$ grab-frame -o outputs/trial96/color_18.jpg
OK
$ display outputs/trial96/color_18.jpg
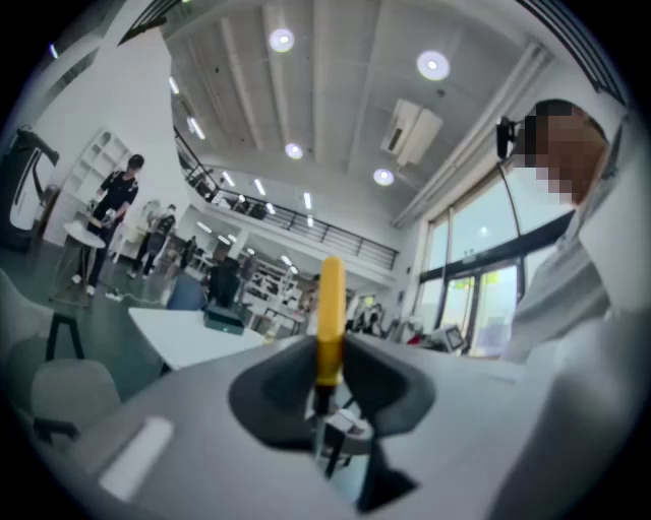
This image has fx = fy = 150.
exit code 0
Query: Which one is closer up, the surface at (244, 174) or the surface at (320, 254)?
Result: Depth-wise, of the surface at (244, 174) and the surface at (320, 254), the nearer is the surface at (320, 254).
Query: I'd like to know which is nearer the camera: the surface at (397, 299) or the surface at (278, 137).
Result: Between the surface at (397, 299) and the surface at (278, 137), the one that comes first in depth is the surface at (397, 299).
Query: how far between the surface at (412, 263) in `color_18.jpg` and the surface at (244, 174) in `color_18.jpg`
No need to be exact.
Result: As the crow flies, the surface at (412, 263) in `color_18.jpg` to the surface at (244, 174) in `color_18.jpg` is 8.4 m.
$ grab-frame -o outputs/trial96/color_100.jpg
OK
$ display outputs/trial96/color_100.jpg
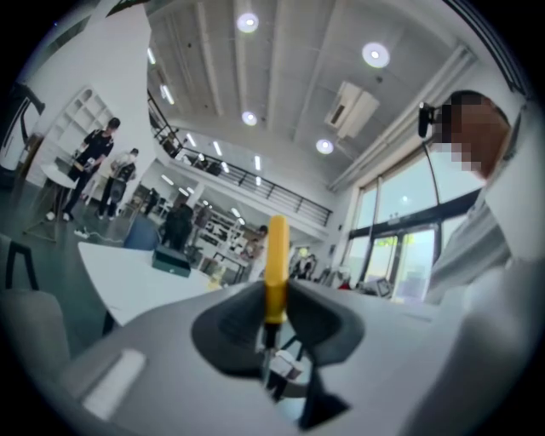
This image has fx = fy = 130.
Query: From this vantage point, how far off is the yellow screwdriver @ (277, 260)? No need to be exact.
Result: In this image, the depth of the yellow screwdriver @ (277, 260) is roughly 0.1 m.
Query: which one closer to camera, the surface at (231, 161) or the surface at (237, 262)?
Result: Comparing the surface at (231, 161) and the surface at (237, 262), the smaller distance from the camera belongs to the surface at (237, 262).
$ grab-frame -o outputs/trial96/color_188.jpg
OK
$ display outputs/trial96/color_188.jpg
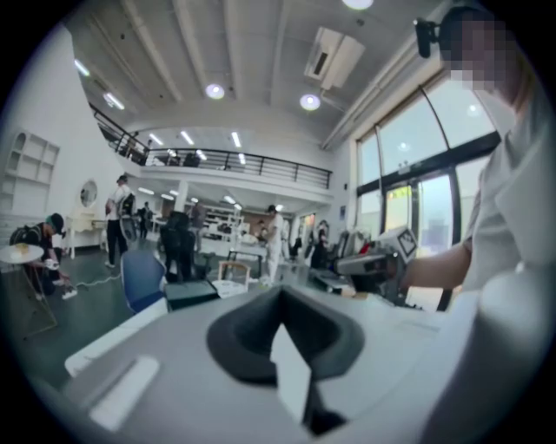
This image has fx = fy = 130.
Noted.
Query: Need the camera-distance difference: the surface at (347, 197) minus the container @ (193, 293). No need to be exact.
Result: The difference in camera distance, the surface at (347, 197) minus the container @ (193, 293), is 2.9 m.
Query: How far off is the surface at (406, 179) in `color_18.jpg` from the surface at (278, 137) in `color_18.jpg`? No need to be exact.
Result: The 3D distance between the surface at (278, 137) in `color_18.jpg` and the surface at (406, 179) in `color_18.jpg` comes to 5.2 m.
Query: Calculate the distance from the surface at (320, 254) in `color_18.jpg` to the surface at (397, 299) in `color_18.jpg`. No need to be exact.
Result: The segment joining the surface at (320, 254) in `color_18.jpg` and the surface at (397, 299) in `color_18.jpg` has a length of 2.5 m.
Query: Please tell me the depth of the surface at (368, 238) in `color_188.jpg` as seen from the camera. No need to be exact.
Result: The distance between the camera and the surface at (368, 238) in `color_188.jpg` comes out to 2.4 m.
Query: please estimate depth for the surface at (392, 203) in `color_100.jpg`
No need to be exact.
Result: The surface at (392, 203) in `color_100.jpg` is at a depth of 2.3 m.
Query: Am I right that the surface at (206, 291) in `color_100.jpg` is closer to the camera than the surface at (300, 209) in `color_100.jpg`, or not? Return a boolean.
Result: True
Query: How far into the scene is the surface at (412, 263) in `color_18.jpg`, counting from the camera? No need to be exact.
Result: From the look of it, the surface at (412, 263) in `color_18.jpg` is 3.7 m from the camera.
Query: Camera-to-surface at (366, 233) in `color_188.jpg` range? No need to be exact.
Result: The surface at (366, 233) in `color_188.jpg` sits 2.4 m from the camera.
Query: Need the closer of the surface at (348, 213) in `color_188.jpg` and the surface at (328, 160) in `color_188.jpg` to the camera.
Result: Between the surface at (348, 213) in `color_188.jpg` and the surface at (328, 160) in `color_188.jpg`, the one more in the foreground is the surface at (348, 213) in `color_188.jpg`.
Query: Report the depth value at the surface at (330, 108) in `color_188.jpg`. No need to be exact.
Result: The z-distance from the camera to the surface at (330, 108) in `color_188.jpg` is 3.5 m.
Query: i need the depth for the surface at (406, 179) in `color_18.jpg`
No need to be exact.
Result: The depth of the surface at (406, 179) in `color_18.jpg` is 3.7 m.
